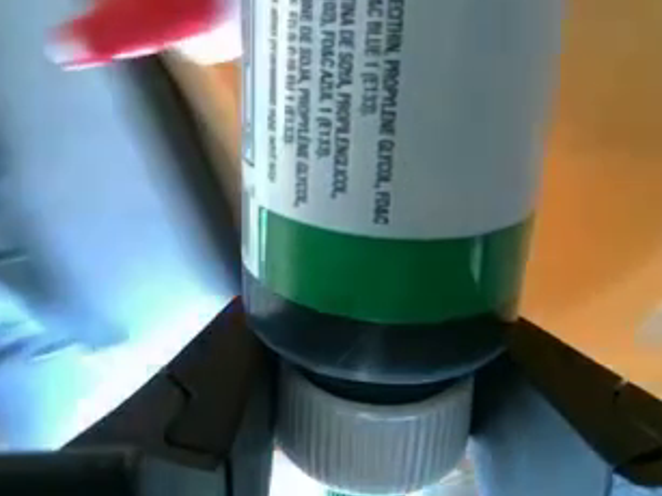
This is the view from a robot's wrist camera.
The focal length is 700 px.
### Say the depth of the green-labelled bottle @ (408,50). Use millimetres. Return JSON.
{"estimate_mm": 67}

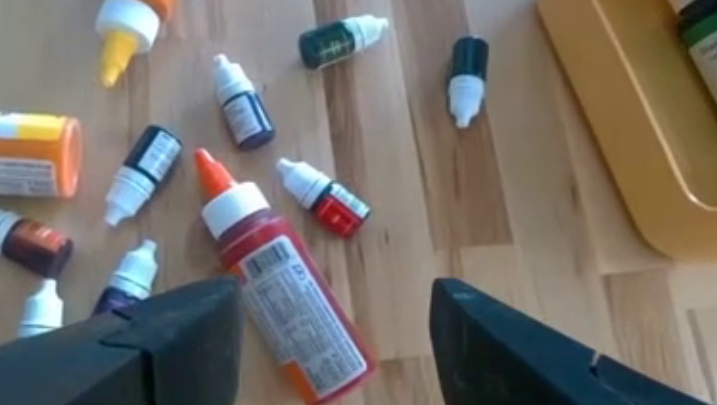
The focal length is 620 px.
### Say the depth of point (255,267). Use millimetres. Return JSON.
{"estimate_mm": 253}

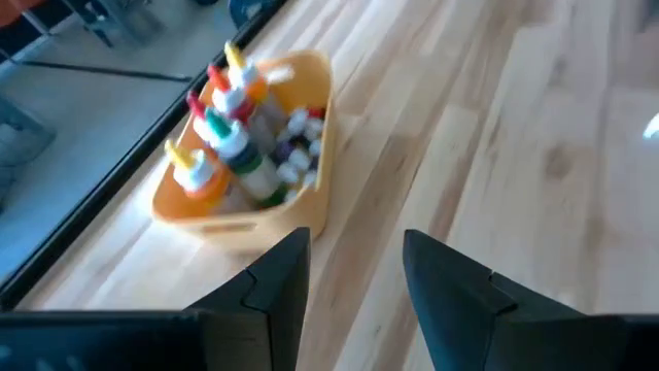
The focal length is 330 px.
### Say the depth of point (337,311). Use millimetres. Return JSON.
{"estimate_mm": 265}

